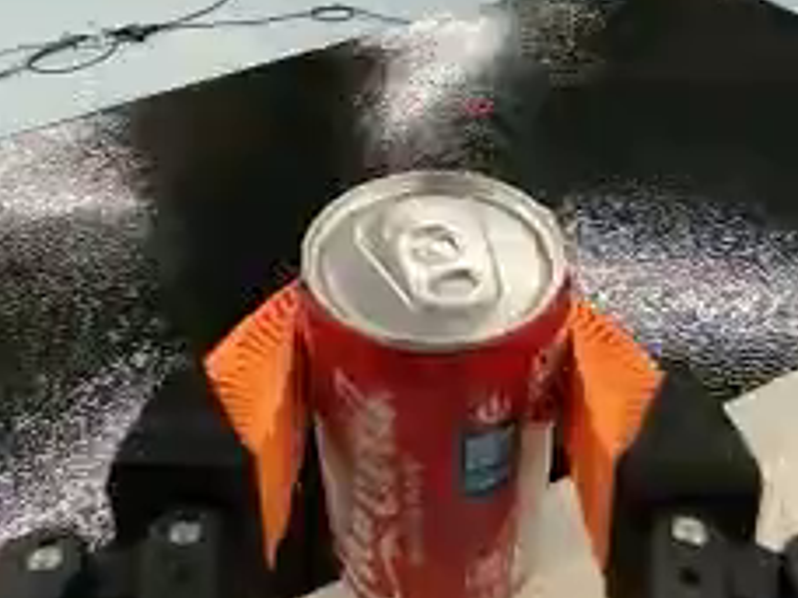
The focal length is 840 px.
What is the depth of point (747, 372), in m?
0.279
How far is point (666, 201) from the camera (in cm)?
36.3
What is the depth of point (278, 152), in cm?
43.7
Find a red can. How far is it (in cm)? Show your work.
Pixel: (435, 288)
Opposite edges: (313, 398), (558, 398)
Span in the image = 558 - 313 = 245 px
True span ≈ 5.0 cm
Distance from the camera = focal length · true span / span in the image = 840 · 5.0 / 245 = 17.1 cm
